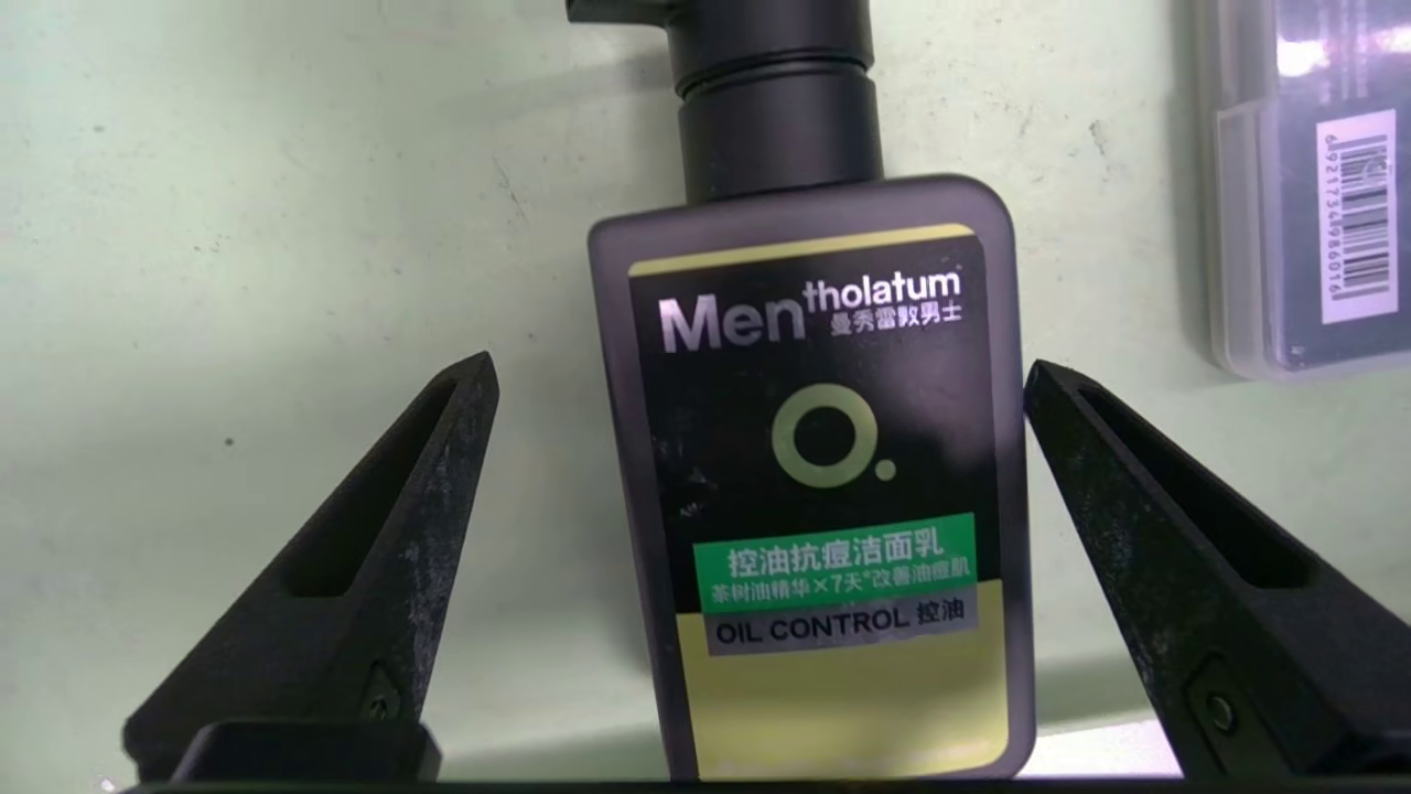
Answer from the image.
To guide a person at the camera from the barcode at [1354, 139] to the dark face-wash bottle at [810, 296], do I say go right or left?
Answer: left
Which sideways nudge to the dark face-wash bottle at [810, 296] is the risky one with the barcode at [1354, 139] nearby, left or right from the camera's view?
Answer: right
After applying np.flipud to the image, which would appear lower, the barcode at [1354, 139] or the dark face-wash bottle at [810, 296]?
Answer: the barcode
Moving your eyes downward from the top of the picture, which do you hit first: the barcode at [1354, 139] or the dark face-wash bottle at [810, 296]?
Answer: the barcode
